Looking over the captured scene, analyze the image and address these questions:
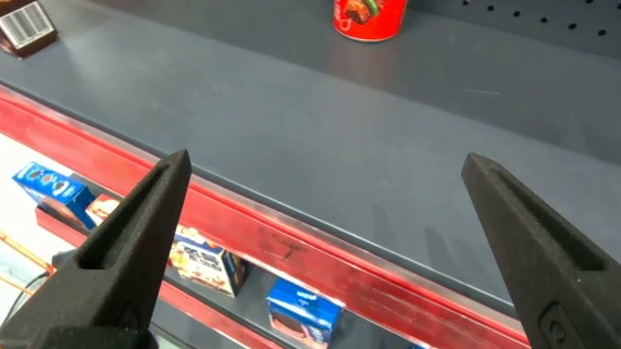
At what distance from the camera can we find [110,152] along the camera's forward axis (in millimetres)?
258

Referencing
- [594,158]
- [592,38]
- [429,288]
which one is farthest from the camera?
[592,38]

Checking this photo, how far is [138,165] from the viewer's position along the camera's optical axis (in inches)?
10.05

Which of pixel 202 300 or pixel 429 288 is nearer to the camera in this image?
pixel 429 288

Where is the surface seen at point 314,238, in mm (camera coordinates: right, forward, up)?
(3, 224, -40)

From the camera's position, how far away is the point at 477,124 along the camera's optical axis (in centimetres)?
28.7

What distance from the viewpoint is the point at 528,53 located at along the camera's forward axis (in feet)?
1.142

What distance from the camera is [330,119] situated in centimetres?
28.4

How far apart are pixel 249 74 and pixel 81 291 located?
0.269 metres

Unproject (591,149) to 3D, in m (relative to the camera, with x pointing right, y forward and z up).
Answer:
(0.214, 0.275, 0.019)

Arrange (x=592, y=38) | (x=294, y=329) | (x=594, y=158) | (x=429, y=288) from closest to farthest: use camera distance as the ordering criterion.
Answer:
(x=429, y=288) → (x=594, y=158) → (x=592, y=38) → (x=294, y=329)

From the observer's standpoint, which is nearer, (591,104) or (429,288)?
(429,288)

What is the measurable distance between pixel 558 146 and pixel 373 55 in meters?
0.170

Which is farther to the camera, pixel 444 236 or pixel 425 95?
pixel 425 95

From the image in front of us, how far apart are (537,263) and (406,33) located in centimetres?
32.4

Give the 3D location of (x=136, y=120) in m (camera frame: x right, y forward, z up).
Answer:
(-0.136, 0.276, 0.042)

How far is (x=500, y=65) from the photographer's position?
0.335 metres

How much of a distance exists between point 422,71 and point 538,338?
279mm

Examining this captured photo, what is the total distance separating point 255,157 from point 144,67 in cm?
14.7

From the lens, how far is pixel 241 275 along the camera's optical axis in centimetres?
53.3

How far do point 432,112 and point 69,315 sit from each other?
0.282 metres

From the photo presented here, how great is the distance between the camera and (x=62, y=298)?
6.7cm

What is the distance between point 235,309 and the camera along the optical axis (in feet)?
1.740
